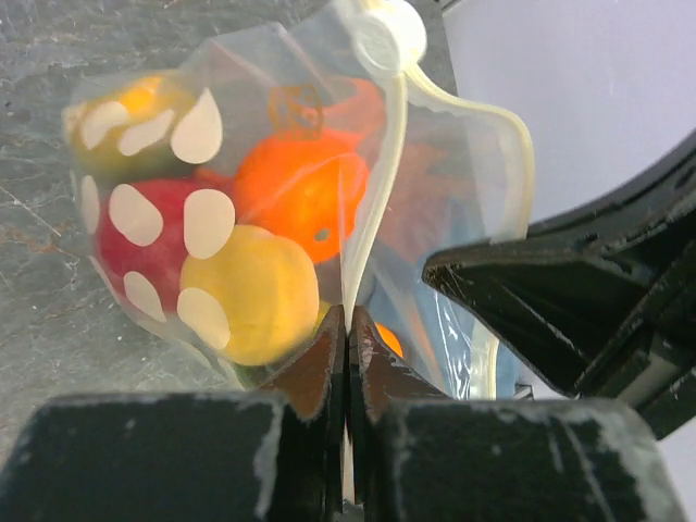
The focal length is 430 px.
Operator: At what distance from the camera does the surface at (64, 69) appear in centimetres?
Robot: approximately 34.6cm
Operator: i need the depth for the surface at (14, 208)
(in centimetres)
Robot: approximately 31.0cm
Operator: Depth of the surface at (616, 218) from the viewer in centimetres?
Robot: approximately 13.7cm
Operator: From where this photo was taken, how far away is the surface at (665, 42) in centimetres?
Robot: approximately 55.9cm
Operator: Along the viewing direction, how far away is the surface at (522, 45) in centimetres?
Robot: approximately 69.6cm
Operator: Pick the farther one: the surface at (250, 30) or the surface at (663, 85).
Robot: the surface at (663, 85)
